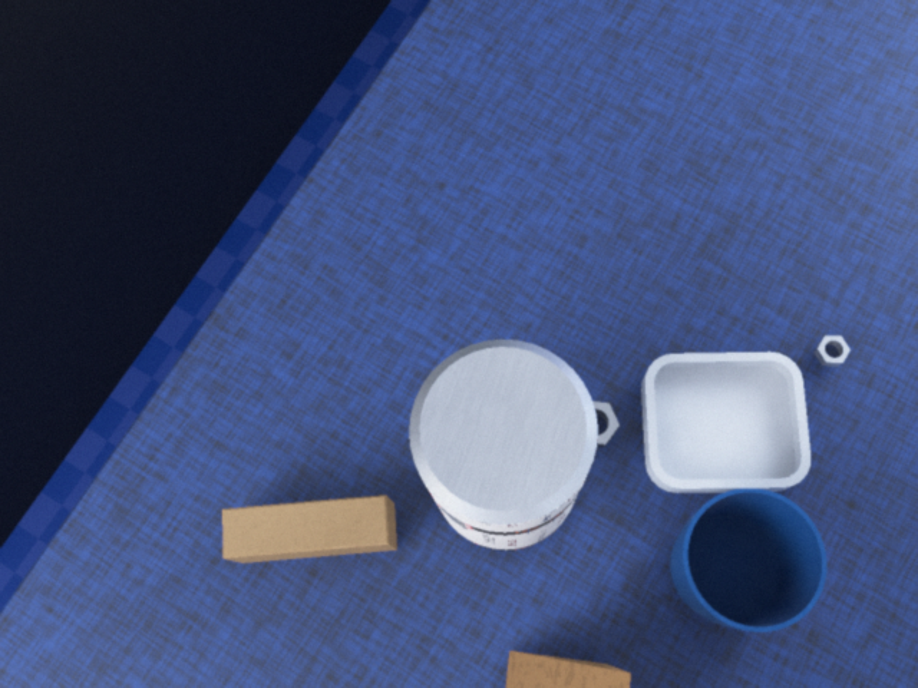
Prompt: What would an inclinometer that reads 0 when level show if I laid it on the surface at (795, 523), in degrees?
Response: 88°.

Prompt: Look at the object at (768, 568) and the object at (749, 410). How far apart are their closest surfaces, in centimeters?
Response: 0.8 centimeters.

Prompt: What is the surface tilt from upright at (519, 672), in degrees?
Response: 24°.

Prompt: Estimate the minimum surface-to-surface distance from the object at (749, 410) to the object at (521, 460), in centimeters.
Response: 3.3 centimeters.

